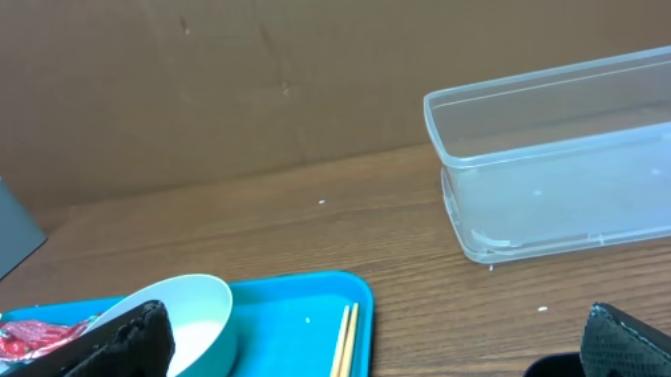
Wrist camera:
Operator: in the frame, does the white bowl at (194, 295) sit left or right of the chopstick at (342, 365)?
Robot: Left
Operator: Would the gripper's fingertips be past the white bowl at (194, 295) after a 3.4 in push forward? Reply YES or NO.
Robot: NO
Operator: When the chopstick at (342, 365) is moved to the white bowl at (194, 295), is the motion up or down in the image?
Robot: Up
